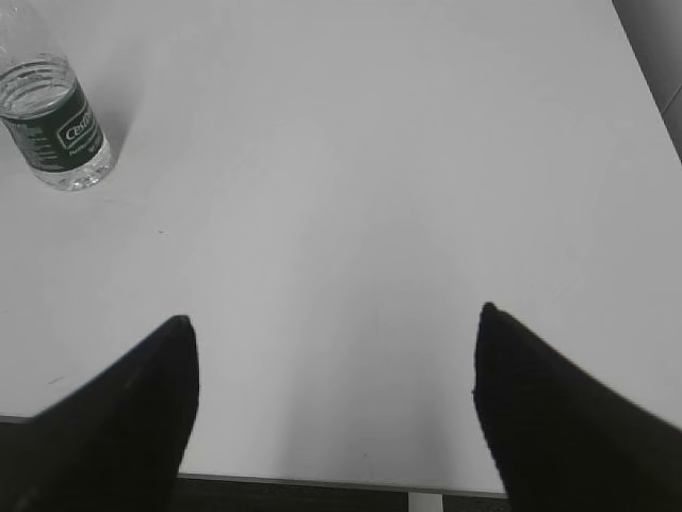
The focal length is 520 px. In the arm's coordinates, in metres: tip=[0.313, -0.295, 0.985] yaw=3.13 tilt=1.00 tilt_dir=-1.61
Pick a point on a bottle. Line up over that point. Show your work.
Bottle: pixel (53, 118)
Where the gripper would land: (313, 483)
Error right in the image ≈ -0.178 m
Error up in the image ≈ 0.215 m
Image right, in the arm's axes = (cos(yaw), sin(yaw)) = (cos(3.13), sin(3.13)) = (-1.000, 0.012)
Image up, in the arm's axes = (-sin(yaw), cos(yaw)) = (-0.012, -1.000)
Move = error right · image right + error up · image up = -0.178 · (-1.000, 0.012) + 0.215 · (-0.012, -1.000) = (0.175, -0.217) m
Goal = tip + move = (0.313, -0.295) + (0.175, -0.217) = (0.488, -0.512) m
Distance to move = √(0.175² + (-0.217)²) = 0.279 m
Already lined up (within 0.02 m)? 0.279 ≥ 0.02, so no
